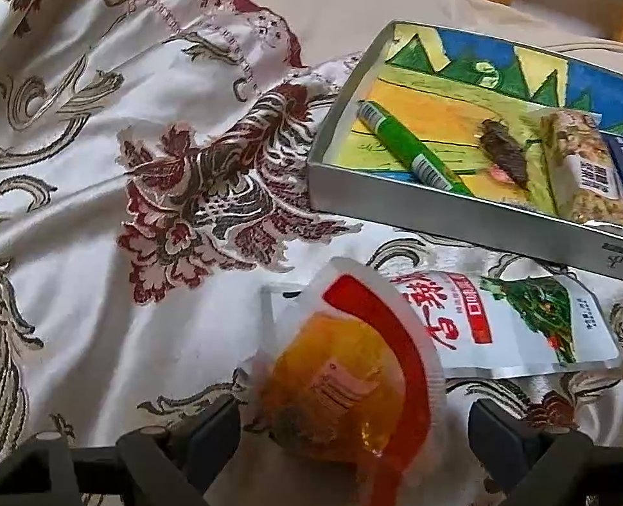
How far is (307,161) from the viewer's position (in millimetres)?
267

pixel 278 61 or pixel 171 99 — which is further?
pixel 278 61

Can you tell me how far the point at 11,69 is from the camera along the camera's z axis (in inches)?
11.75

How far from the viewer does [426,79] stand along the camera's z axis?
1.309 feet

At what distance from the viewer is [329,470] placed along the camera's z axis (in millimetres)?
157

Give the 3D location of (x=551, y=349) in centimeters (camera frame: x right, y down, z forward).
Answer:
(10.0, 3.9, 17.8)

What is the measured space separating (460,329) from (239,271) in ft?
0.371

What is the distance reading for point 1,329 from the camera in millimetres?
164

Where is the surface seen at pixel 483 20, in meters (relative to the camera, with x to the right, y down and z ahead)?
(0.183, -0.263, 0.459)

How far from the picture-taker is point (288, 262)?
24.8 centimetres

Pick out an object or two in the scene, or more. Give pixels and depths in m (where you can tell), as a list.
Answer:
- satin bedspread [29, 166]: 0.211 m
- orange-and-red snack packet [344, 385]
- silver tray [544, 237]: 0.243 m

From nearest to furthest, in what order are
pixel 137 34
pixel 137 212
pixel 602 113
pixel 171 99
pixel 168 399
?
pixel 168 399
pixel 137 212
pixel 171 99
pixel 137 34
pixel 602 113

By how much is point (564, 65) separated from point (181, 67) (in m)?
0.346

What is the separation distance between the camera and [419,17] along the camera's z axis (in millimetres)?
433

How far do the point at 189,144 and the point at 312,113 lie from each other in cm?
10.0

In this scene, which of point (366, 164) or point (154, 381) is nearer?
point (154, 381)

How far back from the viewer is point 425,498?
146 mm

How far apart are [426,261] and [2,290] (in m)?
0.215
